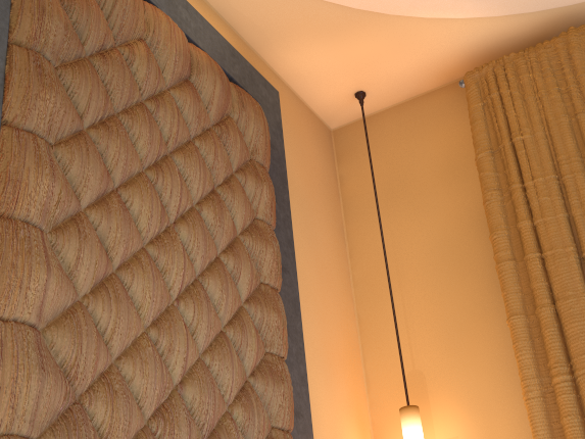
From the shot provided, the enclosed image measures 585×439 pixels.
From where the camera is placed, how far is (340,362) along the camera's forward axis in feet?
13.7

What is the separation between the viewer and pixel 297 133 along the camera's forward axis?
4620mm

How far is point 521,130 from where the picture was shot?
4.24 meters

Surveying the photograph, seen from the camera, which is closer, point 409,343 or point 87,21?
point 87,21

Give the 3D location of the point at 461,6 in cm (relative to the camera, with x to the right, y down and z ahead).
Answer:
(80, -100, 427)

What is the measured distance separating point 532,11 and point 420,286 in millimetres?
1429

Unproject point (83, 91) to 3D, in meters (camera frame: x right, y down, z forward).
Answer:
(-0.66, -0.40, 2.86)

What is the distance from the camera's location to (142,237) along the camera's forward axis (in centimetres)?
293

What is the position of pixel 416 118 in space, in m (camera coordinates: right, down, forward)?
(0.66, -0.54, 4.83)

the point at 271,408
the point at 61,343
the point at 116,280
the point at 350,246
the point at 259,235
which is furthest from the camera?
the point at 350,246

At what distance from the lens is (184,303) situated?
9.85 feet

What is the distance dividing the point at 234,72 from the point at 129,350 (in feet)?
5.65

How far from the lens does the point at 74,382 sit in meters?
2.41

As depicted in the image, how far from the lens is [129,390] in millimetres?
2582

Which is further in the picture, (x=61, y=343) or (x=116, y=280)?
(x=116, y=280)

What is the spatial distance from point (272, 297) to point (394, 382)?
1029mm

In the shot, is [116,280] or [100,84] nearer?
[116,280]

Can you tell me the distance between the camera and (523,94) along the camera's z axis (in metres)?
4.34

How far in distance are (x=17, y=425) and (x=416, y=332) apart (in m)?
2.49

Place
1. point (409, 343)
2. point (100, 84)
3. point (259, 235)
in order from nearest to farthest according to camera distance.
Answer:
point (100, 84) → point (259, 235) → point (409, 343)

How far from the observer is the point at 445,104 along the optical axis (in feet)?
15.6

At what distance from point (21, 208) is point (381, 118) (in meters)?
2.83

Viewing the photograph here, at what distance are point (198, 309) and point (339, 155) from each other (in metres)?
2.14
